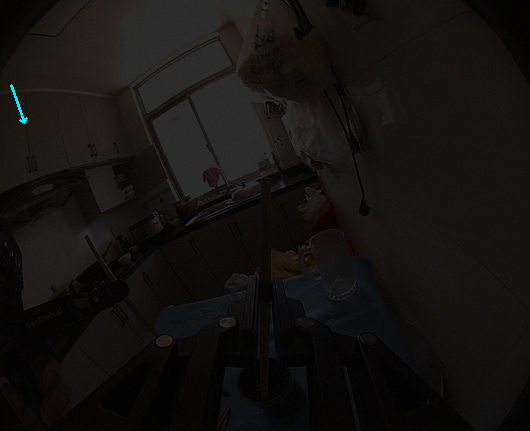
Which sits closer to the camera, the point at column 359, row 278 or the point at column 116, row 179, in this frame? point at column 359, row 278
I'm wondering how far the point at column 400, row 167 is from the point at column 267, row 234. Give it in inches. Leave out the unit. 14.4
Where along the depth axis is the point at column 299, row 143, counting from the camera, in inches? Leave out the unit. 23.2
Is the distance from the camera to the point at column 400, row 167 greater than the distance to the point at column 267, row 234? yes
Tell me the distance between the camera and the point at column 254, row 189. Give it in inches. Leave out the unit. 62.9
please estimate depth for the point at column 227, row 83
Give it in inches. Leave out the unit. 65.4
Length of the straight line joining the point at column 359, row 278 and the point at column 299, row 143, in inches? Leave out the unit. 16.9
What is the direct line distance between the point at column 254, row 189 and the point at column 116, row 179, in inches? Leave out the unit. 56.5
